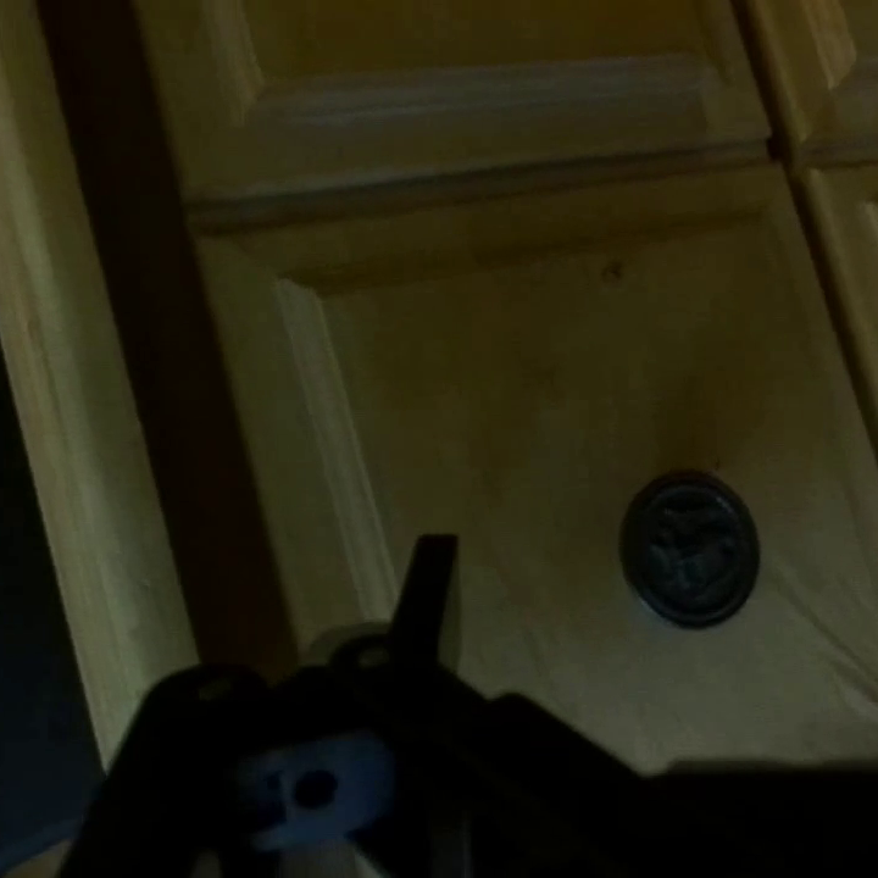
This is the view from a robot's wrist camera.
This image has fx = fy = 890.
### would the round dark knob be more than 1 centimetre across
Yes.

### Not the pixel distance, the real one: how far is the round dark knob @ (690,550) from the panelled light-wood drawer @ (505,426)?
Approx. 4.5 centimetres.

